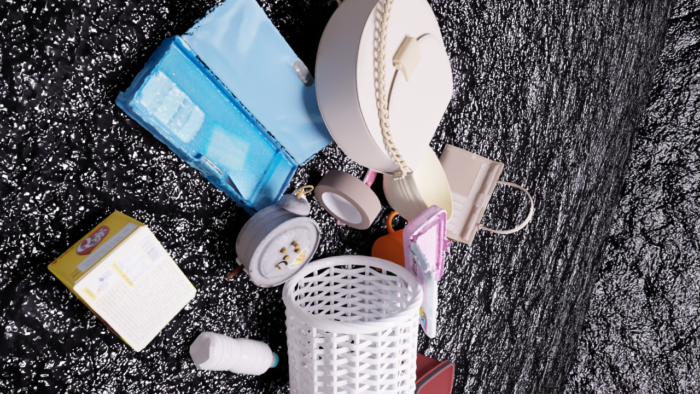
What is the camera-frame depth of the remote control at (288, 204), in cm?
66.7
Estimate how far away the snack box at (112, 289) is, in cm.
49.6
